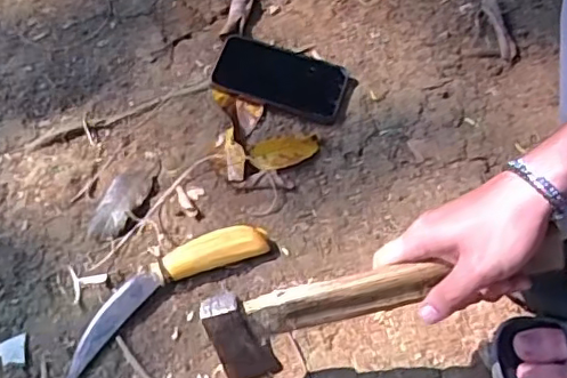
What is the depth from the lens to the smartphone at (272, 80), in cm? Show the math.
Edges: (218, 57), (345, 100)
Real span parallel to the image plane ≈ 15.1 cm
Span in pixels = √((345 − 218)² + (100 − 57)²) = 134 px
Focal length ≈ 640 px
Distance from the camera = focal length × real span / span in pixels = 640 × 15.1 / 134 = 72.1 cm
